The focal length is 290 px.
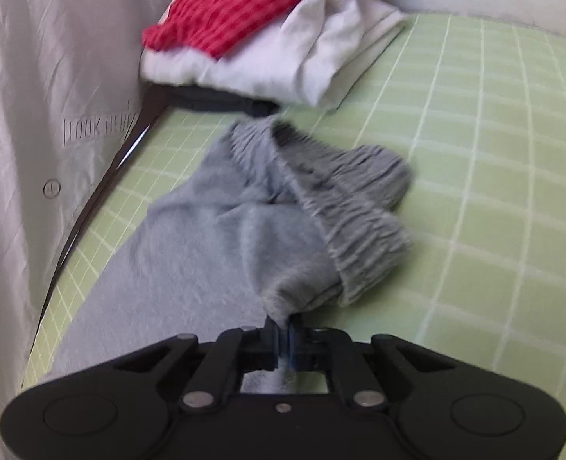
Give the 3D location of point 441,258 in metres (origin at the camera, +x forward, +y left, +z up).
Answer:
(0.154, -0.094, -0.016)

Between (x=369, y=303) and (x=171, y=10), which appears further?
(x=171, y=10)

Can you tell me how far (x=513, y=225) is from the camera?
5.49 inches

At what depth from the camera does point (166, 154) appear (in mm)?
366

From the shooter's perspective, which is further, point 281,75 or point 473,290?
point 281,75

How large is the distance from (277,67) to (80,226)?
15.15 inches

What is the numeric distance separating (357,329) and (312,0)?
295 millimetres

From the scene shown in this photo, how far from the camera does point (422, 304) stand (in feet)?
0.480

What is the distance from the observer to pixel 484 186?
161 mm

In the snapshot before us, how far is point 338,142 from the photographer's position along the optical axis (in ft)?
0.773

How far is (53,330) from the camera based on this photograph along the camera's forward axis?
315 mm

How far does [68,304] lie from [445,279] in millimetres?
437

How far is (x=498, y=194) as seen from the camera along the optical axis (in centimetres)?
15.3

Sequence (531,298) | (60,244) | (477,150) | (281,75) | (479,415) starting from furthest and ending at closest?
(60,244)
(281,75)
(477,150)
(531,298)
(479,415)

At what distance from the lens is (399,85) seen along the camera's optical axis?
0.789ft

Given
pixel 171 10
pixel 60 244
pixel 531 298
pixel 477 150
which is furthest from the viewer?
pixel 60 244

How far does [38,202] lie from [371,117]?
441 mm

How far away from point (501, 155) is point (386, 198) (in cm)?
10.1

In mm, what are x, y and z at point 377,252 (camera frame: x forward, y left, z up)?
(135, -45, -10)

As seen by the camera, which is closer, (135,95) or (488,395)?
(488,395)

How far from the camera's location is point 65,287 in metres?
0.348

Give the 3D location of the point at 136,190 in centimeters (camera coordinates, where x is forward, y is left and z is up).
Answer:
(35.9, 19.9, 5.5)

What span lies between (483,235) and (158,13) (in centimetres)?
53.4
